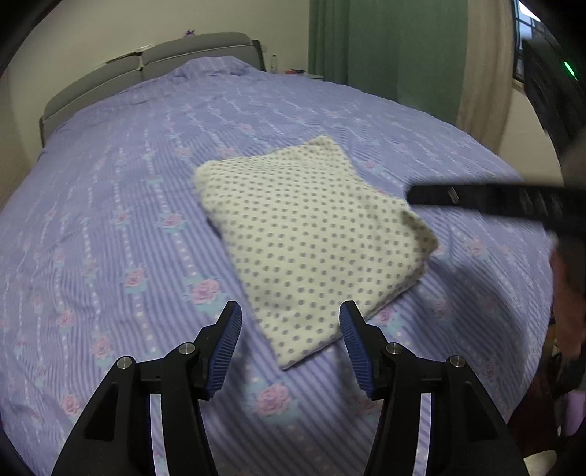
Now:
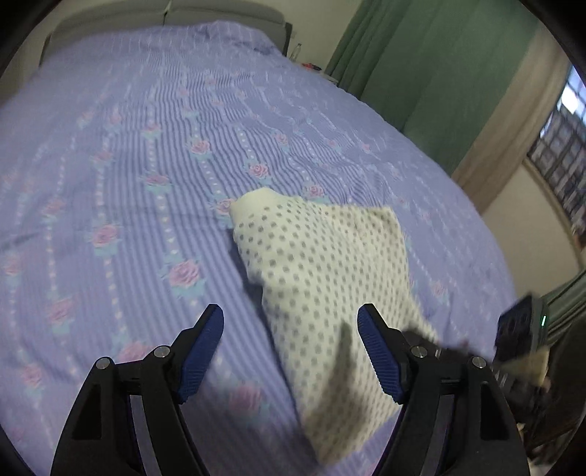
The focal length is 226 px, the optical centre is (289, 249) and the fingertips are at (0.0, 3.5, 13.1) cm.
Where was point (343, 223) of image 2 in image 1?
[286, 159]
